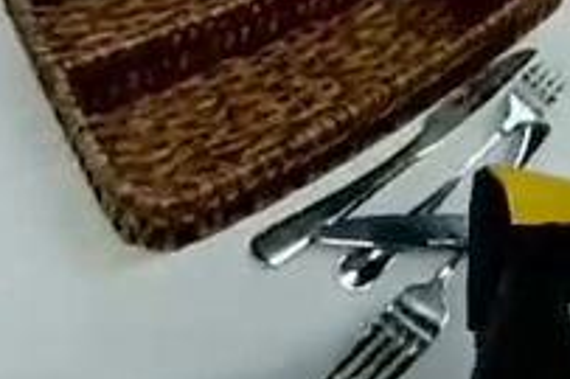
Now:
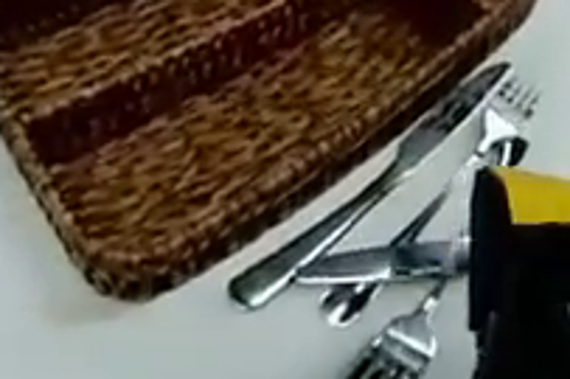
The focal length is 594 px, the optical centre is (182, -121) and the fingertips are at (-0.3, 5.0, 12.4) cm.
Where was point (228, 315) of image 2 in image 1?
[249, 271]
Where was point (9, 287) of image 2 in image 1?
[41, 229]
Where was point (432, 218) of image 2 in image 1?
[452, 191]
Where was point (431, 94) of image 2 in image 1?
[459, 71]
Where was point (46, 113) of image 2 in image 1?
[87, 61]
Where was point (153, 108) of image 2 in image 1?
[189, 65]
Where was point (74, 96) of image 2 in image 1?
[115, 47]
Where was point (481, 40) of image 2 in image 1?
[510, 23]
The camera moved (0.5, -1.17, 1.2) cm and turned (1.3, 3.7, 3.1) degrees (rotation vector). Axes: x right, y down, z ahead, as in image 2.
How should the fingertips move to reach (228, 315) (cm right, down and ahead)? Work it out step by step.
Same point in image 1: (249, 271)
Lens distortion: too large to triangulate
Depth ≈ 20.6 cm
Right of the camera ≈ 2.0 cm
Down from the camera ≈ 18.9 cm
Offset = (right, down, depth) - fingertips = (2.0, 18.9, 20.6) - (-0.3, 5.0, 12.4) = (2.3, 13.9, 8.2) cm
Between the fingers? no
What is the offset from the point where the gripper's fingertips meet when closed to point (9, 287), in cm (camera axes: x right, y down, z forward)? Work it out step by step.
Same point in image 1: (41, 229)
Lens distortion: too large to triangulate
Depth ≈ 21.1 cm
Right of the camera ≈ -7.7 cm
Down from the camera ≈ 18.2 cm
Offset = (right, down, depth) - fingertips = (-7.7, 18.2, 21.1) - (-0.3, 5.0, 12.4) = (-7.4, 13.2, 8.7) cm
Between the fingers? no
